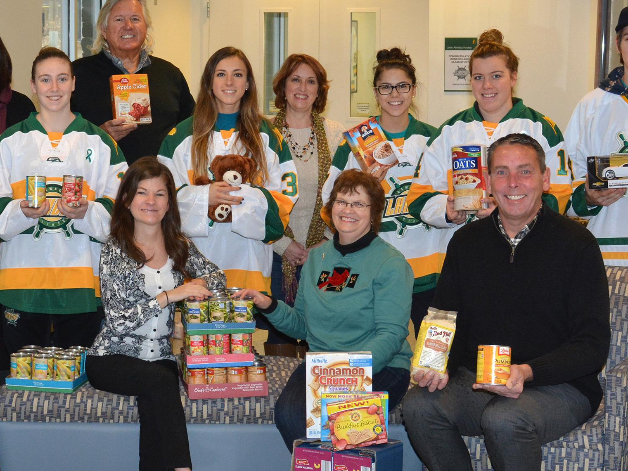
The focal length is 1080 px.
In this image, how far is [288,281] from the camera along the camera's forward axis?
480 centimetres

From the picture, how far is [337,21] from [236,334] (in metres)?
6.63

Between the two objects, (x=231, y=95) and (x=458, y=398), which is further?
(x=231, y=95)

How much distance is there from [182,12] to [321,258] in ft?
21.0

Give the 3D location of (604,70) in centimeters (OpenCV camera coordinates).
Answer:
(205, -117, 801)

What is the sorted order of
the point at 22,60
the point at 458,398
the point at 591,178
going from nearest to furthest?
the point at 458,398 → the point at 591,178 → the point at 22,60

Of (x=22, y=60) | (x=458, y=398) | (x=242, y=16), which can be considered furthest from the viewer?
(x=242, y=16)

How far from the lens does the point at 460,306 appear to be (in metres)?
3.65

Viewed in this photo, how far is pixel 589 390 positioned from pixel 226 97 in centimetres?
183

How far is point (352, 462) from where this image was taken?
310cm

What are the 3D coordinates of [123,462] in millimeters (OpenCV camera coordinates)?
(-667, 799, 3748)

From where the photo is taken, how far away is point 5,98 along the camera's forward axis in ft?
15.0

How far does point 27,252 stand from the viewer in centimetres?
412

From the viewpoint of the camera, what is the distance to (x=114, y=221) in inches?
153

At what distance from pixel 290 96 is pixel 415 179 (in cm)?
68

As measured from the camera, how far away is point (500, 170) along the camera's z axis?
11.6 feet

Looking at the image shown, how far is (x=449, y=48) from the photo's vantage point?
847 cm

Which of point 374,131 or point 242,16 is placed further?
point 242,16

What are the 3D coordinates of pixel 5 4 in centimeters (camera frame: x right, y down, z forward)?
(-214, -161, 743)

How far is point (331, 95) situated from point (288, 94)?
5.27 metres

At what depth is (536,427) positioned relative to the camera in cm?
337

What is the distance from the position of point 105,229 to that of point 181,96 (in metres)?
1.14

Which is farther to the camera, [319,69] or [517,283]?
[319,69]
